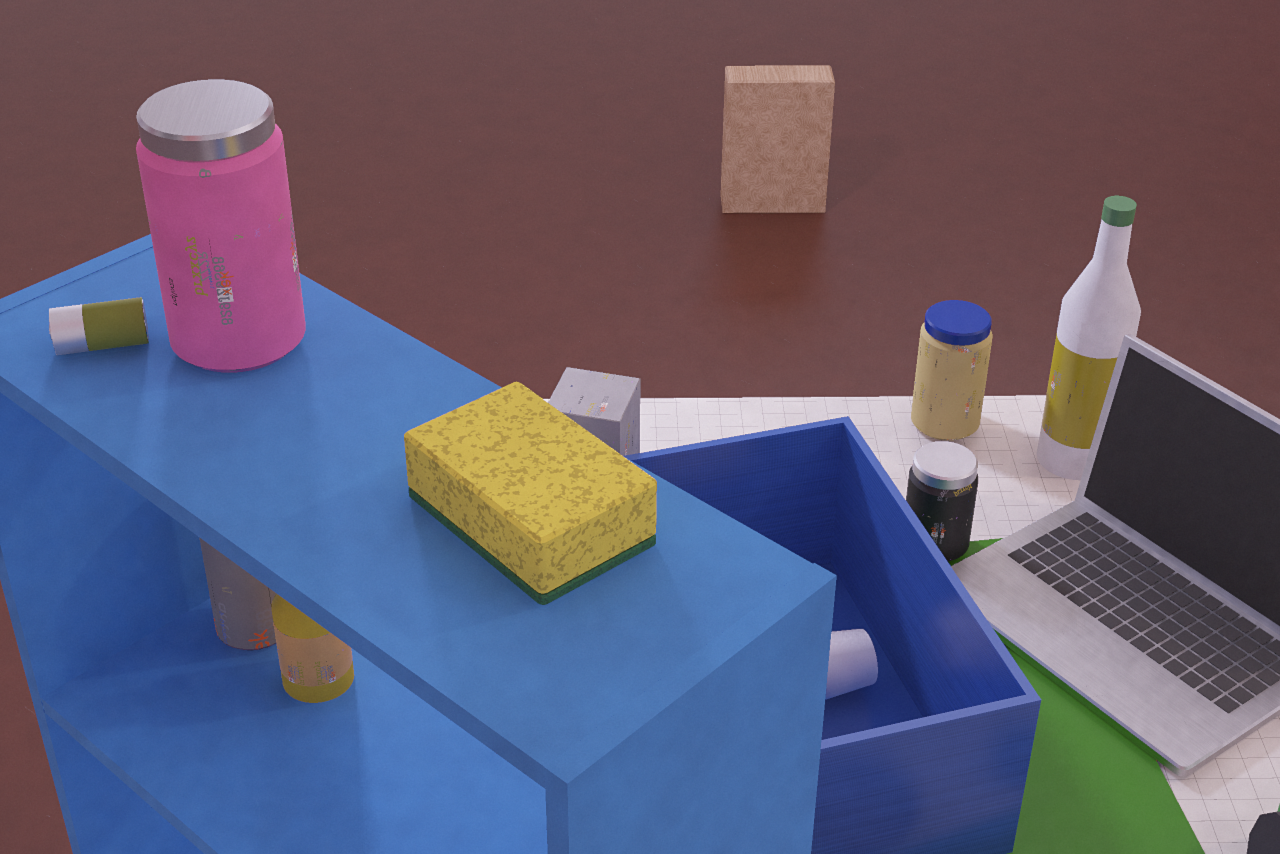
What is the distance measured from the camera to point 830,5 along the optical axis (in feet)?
15.497

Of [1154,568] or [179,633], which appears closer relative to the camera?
[179,633]

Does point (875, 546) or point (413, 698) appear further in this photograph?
point (875, 546)

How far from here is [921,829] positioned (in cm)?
140.3

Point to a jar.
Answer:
(221, 224)

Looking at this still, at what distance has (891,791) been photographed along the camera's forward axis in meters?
1.365

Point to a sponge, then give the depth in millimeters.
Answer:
(531,491), 840 millimeters

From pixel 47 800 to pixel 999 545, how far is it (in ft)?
4.706

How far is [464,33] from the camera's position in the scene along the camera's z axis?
4.566 metres

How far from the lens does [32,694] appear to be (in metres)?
1.187

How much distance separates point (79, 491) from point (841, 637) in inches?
27.31

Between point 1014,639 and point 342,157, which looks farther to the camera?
point 342,157

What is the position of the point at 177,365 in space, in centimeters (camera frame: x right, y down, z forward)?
(-25.4, -3.4, 99.4)

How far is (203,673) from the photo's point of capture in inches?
47.20

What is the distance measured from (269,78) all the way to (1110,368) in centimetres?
300.7

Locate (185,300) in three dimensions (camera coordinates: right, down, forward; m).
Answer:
(-0.241, -0.067, 0.959)

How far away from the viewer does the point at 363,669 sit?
120.3 centimetres

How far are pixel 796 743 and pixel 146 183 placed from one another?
43.6cm

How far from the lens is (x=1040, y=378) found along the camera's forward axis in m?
3.335
